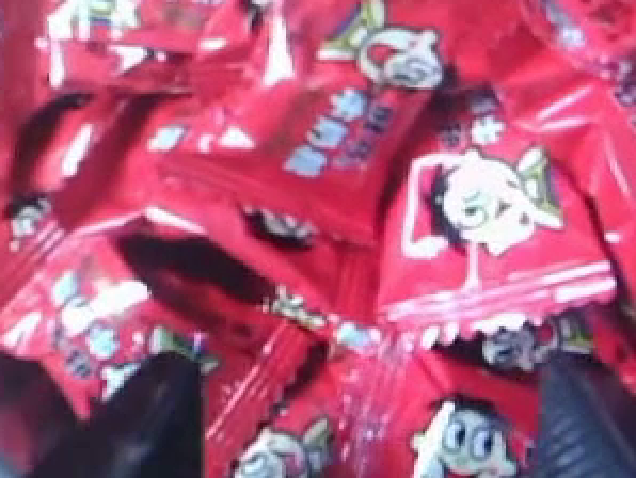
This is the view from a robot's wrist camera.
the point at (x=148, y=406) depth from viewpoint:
0.103 metres
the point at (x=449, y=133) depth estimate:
0.133 metres
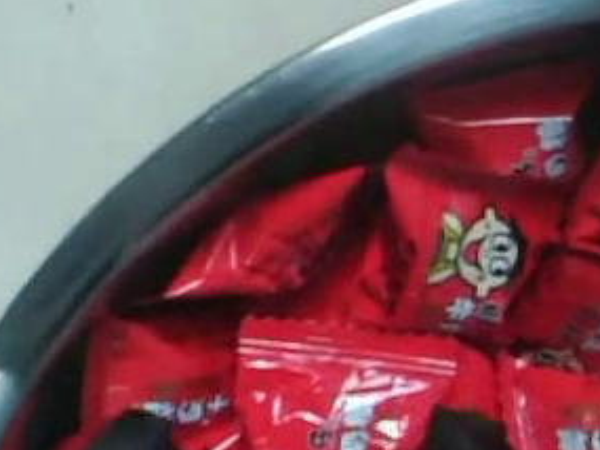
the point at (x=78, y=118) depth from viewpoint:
0.173 metres
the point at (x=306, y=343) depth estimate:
0.153 metres
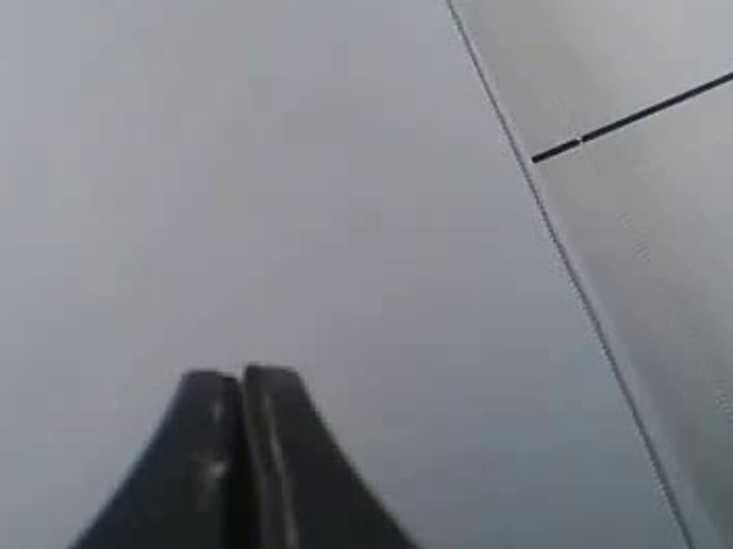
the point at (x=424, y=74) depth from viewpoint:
0.825 metres
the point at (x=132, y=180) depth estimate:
0.734 metres
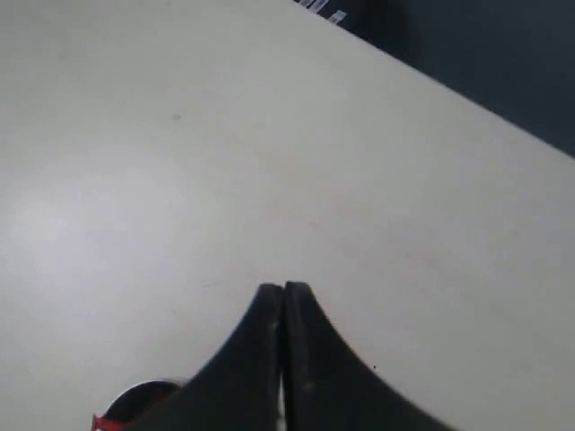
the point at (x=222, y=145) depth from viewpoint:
0.426 metres
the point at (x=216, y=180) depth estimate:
0.410 metres
